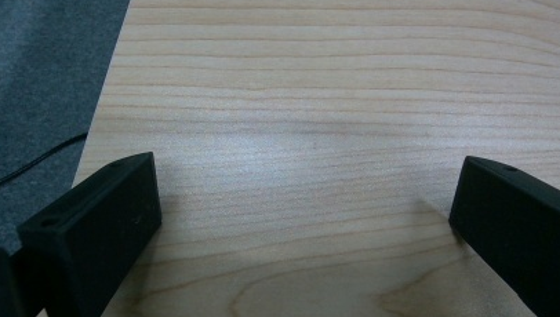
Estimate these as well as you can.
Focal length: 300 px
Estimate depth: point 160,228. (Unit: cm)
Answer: 10.9 centimeters.
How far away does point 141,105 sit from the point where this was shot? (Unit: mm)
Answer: 126 millimeters.
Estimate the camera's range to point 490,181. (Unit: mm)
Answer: 71 millimeters.
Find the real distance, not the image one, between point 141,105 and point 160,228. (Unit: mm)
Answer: 53 millimeters.
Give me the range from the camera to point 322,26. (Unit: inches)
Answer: 5.8 inches.
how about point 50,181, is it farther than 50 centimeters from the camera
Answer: Yes.
